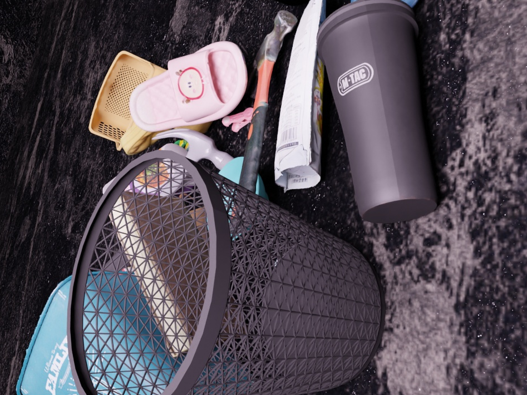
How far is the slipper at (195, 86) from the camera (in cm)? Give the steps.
Opposite edges: (131, 116), (246, 68)
Real size across the line of sight ≈ 18.8 cm
Size in pixels = √((246 - 131)² + (116 - 68)²) = 125 px
Focal length ≈ 510 px
Depth = focal length · real size / size in pixels = 510 · 18.8 / 125 = 76.7 cm
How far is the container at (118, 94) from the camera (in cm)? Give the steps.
Opposite edges: (142, 58), (99, 136)
Real size across the line of sight ≈ 18.6 cm
Size in pixels = √((142 - 99)² + (136 - 58)²) = 89 px
Depth = focal length · real size / size in pixels = 510 · 18.6 / 89 = 106.6 cm
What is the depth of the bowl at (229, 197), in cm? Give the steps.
Opposite edges: (234, 157), (250, 230)
Real size across the line of sight ≈ 10.4 cm
Size in pixels = √((250 - 234)² + (230 - 157)²) = 75 px
Depth = focal length · real size / size in pixels = 510 · 10.4 / 75 = 70.7 cm
